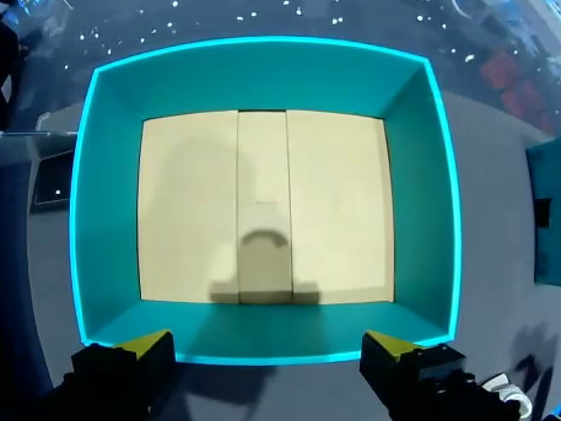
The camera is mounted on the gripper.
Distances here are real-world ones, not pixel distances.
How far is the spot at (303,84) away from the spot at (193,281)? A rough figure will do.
The distance separating the spot at (303,84) and the spot at (193,281) is roughly 28 cm.
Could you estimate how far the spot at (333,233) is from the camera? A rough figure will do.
The spot at (333,233) is at a depth of 33 cm.
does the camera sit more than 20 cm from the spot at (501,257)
yes
